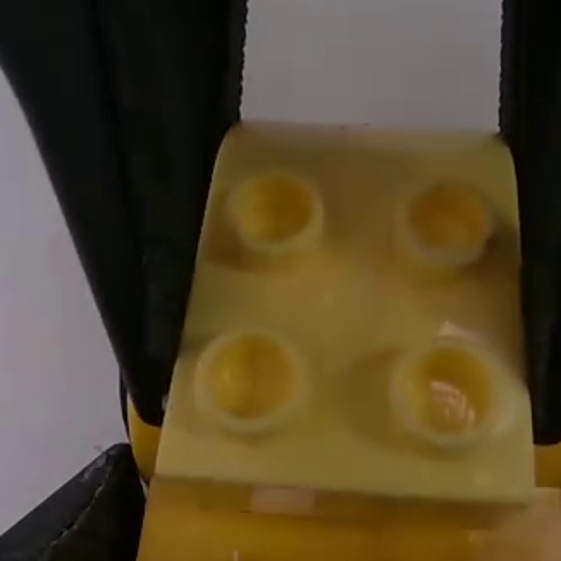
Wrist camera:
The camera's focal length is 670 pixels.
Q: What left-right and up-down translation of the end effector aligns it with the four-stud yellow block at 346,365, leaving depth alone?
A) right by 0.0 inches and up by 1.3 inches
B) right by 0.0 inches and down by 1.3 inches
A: A)
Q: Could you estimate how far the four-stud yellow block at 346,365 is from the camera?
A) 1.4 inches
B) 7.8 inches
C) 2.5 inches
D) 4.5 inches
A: C)
